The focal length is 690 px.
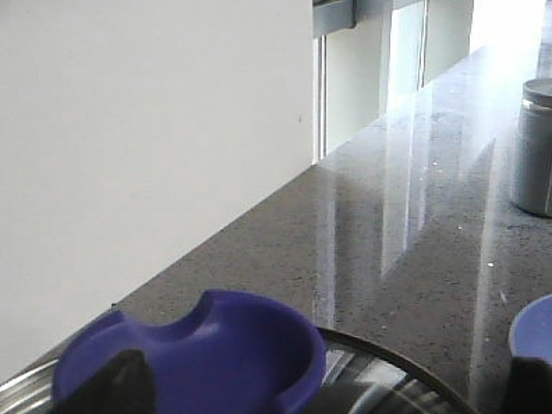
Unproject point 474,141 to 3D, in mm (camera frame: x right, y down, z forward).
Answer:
(262, -87, 890)

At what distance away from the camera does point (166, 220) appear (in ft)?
1.919

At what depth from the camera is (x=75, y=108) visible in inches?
18.55

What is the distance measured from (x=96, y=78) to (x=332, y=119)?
128.6cm

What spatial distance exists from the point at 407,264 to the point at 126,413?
1.696 feet

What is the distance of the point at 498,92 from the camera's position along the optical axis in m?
1.121

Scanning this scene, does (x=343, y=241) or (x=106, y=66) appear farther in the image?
(x=343, y=241)

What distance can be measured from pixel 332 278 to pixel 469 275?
0.117 metres

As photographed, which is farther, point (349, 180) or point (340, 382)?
point (349, 180)

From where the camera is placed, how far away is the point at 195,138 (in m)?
0.600

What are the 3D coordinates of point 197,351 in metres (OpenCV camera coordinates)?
(-0.019, 0.036, 0.171)

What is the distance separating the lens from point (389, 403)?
20.5 centimetres

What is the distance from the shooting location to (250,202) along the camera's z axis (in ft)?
2.314

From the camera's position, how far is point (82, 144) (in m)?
0.484

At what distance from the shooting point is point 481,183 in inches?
29.91

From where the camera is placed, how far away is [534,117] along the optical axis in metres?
0.647

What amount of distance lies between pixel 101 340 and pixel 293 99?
23.52 inches

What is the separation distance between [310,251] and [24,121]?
0.276 metres

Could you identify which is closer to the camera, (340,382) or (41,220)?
(340,382)

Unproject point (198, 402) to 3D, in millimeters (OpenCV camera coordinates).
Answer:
(-17, 44, 156)

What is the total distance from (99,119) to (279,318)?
1.153 feet

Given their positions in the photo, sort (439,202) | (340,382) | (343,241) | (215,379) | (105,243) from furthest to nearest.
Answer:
1. (439,202)
2. (343,241)
3. (105,243)
4. (340,382)
5. (215,379)

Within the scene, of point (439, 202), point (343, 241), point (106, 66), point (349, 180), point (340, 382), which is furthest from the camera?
point (349, 180)
